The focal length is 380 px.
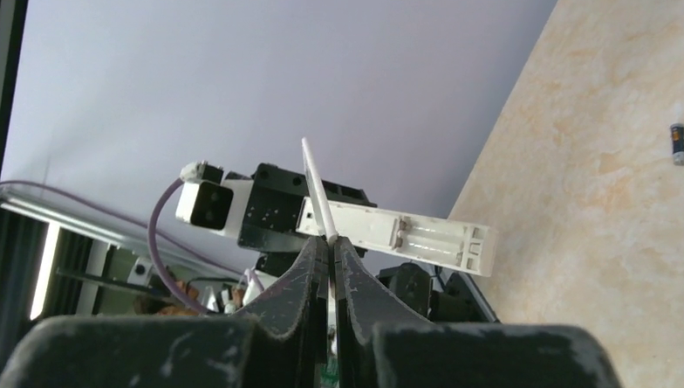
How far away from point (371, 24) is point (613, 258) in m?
0.576

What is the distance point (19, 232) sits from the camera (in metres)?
2.901

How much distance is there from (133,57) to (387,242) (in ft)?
2.403

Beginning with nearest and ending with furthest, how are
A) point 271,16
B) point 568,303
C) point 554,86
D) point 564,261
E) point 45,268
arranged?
point 568,303 → point 564,261 → point 554,86 → point 271,16 → point 45,268

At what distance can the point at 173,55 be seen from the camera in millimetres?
745

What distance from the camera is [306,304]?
0.272ft

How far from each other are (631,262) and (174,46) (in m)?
0.801

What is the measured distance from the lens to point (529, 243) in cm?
51.1

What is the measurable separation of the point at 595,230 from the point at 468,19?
19.63 inches

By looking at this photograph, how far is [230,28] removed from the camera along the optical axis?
0.731 metres

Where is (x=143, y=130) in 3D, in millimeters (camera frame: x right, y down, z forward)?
(-419, -133, 789)

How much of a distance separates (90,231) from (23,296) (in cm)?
317.3

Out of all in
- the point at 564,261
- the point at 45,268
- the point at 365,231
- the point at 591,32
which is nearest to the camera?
the point at 365,231

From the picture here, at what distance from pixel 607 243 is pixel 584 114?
19.2 cm

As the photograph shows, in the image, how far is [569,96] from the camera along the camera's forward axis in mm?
538

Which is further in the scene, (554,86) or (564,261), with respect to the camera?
(554,86)

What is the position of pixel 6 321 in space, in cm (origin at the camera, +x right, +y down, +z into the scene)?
(-272.2, 103.0, 302.4)

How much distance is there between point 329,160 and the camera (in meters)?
0.815

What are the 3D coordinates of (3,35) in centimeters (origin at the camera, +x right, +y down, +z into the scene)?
(-199.6, -93.4, 219.5)

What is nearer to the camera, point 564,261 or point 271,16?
point 564,261

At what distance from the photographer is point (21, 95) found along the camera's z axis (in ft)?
2.507

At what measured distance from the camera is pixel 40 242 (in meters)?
3.064

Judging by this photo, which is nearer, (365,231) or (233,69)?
(365,231)
